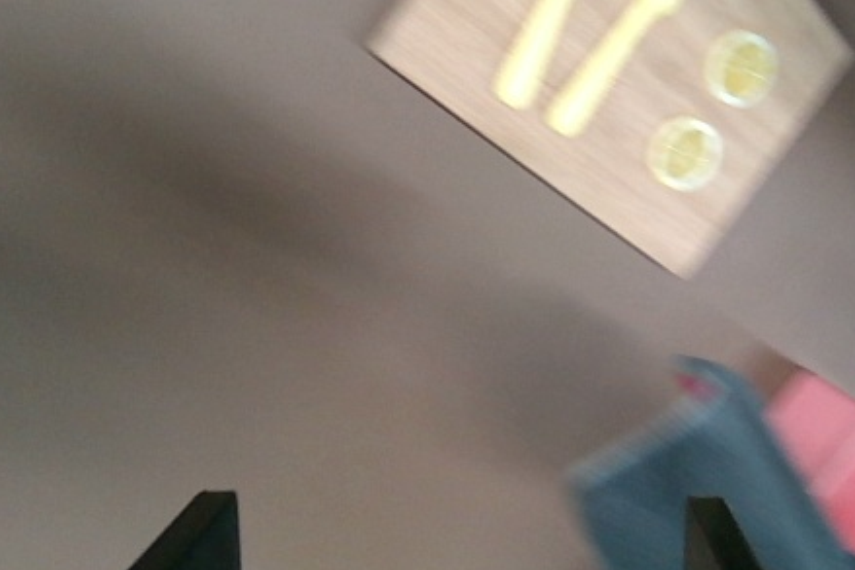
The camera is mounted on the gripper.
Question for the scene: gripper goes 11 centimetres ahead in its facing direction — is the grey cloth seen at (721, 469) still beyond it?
Yes
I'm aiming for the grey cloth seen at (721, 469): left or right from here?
Right
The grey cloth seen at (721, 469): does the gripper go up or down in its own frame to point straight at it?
Down
